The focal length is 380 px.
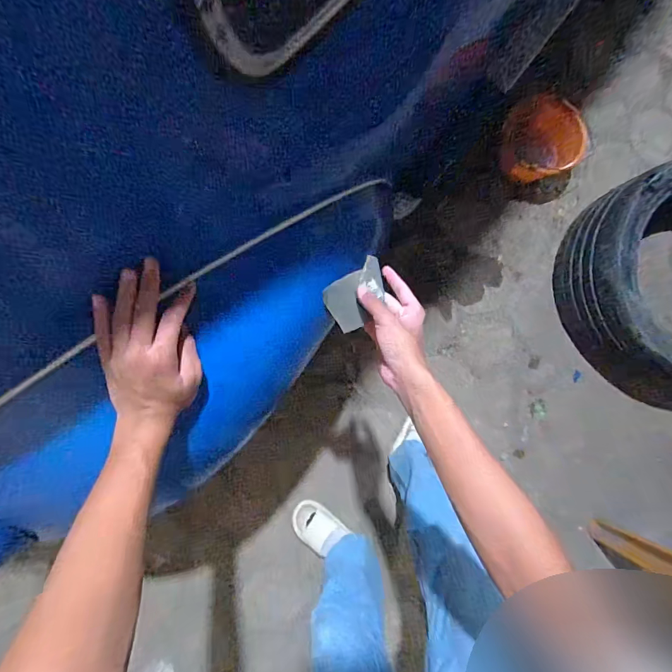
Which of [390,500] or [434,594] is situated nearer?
[434,594]

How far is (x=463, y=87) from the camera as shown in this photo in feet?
3.527

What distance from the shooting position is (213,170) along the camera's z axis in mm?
877

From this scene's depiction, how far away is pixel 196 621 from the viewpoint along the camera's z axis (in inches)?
44.86

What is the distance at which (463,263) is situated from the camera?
1.238m

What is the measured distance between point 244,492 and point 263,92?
113.7 cm

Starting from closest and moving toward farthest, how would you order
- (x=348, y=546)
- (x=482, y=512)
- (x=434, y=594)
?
(x=482, y=512)
(x=434, y=594)
(x=348, y=546)

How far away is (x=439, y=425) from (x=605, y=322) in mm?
953

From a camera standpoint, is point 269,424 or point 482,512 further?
point 269,424

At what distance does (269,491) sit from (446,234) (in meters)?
0.992

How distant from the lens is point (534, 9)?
1004mm

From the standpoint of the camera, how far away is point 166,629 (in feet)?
3.688

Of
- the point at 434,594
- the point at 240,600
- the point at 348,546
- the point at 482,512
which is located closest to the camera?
the point at 482,512

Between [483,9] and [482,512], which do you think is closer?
[482,512]

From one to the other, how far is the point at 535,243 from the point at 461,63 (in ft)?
1.928

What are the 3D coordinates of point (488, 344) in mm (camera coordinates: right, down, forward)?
(504, 28, 1240)

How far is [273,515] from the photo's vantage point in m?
1.172

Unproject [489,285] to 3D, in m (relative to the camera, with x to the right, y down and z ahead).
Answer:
(0.513, -0.169, 1.250)

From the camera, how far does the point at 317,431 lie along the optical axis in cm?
119.8

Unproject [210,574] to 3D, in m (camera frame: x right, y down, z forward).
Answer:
(-0.389, 0.736, 1.157)

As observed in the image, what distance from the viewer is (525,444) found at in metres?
1.206

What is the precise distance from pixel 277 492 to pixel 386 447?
1.211 ft

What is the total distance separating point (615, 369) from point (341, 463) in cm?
89.3
